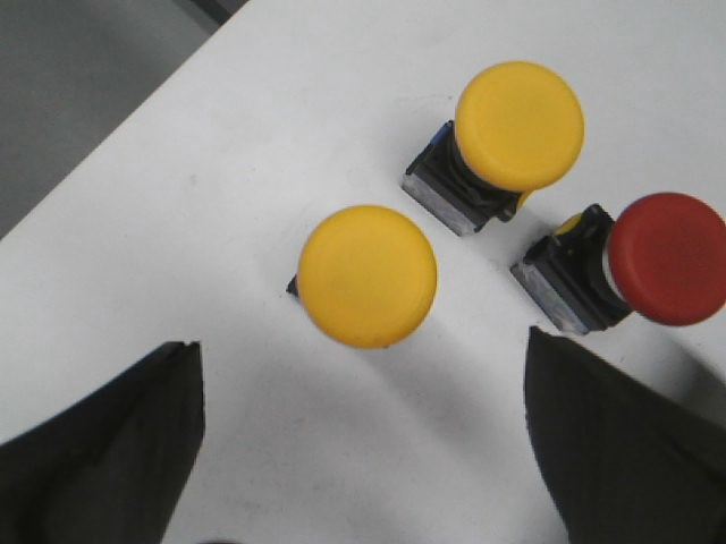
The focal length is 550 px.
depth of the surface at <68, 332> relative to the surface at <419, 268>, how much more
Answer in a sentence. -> The depth gap between the surface at <419, 268> and the farther surface at <68, 332> is 5.8cm.
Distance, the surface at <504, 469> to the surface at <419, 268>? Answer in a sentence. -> The segment joining the surface at <504, 469> and the surface at <419, 268> has a length of 11.4cm.
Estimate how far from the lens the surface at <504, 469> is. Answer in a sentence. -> In this image, the depth of the surface at <504, 469> is roughly 21.9cm.
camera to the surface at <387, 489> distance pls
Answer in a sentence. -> The surface at <387, 489> lies at roughly 21.3cm from the camera.
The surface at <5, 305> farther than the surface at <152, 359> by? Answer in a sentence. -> Relative to the camera, the surface at <5, 305> is deeper than the surface at <152, 359> by 10.7cm.
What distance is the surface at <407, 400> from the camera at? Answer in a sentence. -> Relative to the camera, the surface at <407, 400> sits at a depth of 21.9cm.
